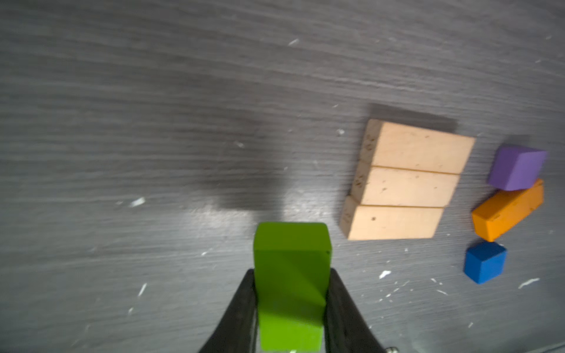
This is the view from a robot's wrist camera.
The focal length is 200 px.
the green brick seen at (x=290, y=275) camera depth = 0.072 meters.
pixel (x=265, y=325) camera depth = 0.081 meters.
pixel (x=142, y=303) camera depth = 0.126 meters.
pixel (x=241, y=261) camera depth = 0.134 meters.
